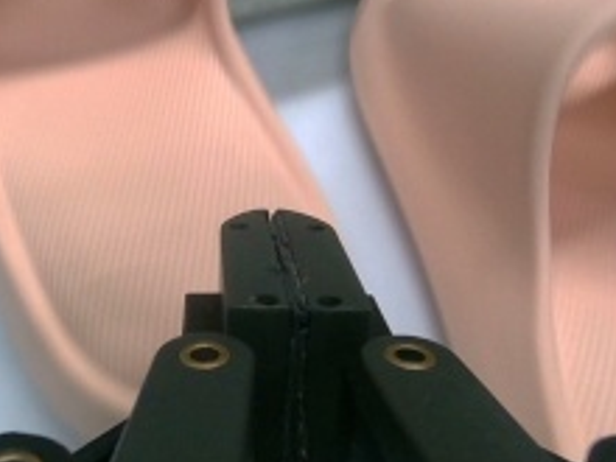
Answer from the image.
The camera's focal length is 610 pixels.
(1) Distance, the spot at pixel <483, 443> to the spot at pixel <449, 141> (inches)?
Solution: 4.7 in
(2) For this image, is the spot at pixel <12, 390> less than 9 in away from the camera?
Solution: Yes
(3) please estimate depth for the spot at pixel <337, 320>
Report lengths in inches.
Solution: 3.2 in
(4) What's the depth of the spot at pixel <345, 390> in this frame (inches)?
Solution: 3.2 in
